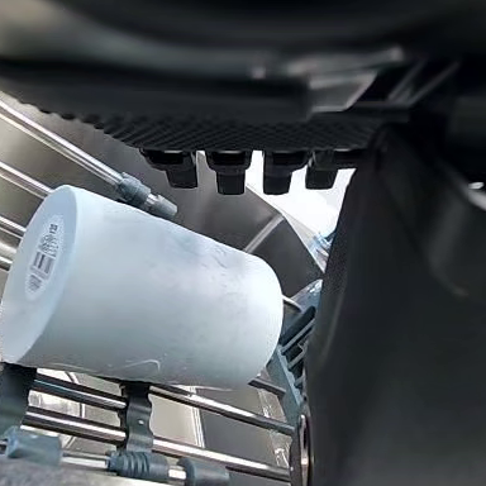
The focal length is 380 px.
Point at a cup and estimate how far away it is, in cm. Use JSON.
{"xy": [138, 296], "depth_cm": 14.3}
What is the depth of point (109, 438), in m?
0.161
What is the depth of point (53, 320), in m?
0.132
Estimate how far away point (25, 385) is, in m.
0.146
